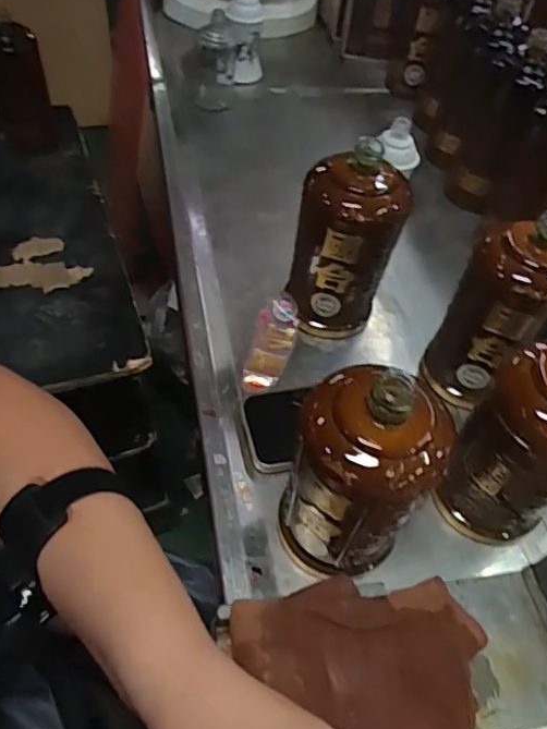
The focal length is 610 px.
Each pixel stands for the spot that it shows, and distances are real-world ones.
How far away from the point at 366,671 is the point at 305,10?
0.954m

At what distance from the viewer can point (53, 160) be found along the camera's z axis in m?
0.915

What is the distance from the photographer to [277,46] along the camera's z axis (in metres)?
0.948

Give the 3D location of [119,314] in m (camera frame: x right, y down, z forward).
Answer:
(-0.196, -0.063, 0.772)

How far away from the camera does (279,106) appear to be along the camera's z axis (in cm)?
87.5

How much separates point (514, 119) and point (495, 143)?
0.128ft

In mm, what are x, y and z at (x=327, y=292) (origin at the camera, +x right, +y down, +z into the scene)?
(49, -66, 564)

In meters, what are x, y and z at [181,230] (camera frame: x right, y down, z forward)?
(-0.099, -0.143, 0.657)

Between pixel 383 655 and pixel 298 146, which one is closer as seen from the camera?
pixel 383 655

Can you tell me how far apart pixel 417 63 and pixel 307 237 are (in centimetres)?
45.2

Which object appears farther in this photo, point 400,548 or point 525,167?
point 525,167

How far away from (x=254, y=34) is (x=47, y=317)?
47.6 cm

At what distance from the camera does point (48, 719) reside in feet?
1.245

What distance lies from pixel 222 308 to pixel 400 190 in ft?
0.648

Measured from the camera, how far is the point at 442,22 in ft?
2.669

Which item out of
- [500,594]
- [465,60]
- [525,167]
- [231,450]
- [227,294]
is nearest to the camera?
[500,594]

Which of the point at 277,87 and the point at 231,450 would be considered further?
the point at 277,87

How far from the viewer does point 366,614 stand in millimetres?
398

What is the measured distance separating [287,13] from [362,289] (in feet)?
2.025

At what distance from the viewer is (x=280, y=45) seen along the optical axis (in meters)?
0.949

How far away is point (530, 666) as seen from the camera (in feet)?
1.384

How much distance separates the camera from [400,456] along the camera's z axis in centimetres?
34.4

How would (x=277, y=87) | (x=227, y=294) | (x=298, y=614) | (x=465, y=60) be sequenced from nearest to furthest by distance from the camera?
(x=298, y=614) → (x=227, y=294) → (x=465, y=60) → (x=277, y=87)
